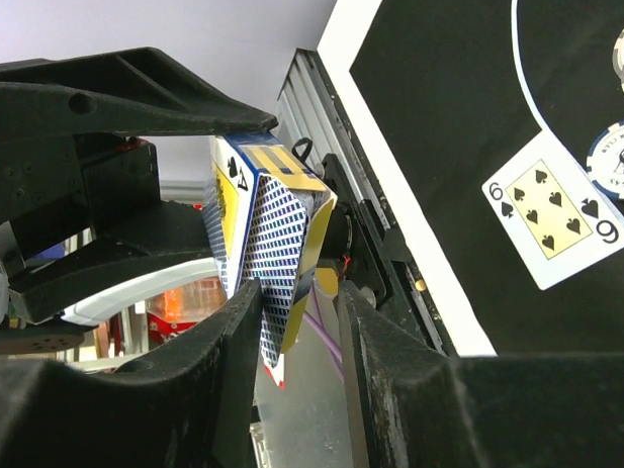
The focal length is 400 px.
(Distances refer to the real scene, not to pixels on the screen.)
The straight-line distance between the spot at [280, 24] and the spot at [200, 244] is 0.448 m.
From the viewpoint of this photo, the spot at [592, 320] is 0.231 m away.
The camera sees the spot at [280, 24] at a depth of 0.542 m.
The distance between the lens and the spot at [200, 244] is 0.203 m.
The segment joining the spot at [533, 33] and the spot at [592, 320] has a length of 0.189 m.
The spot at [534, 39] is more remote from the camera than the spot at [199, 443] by 0.195 m.
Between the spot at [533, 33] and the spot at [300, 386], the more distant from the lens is the spot at [300, 386].
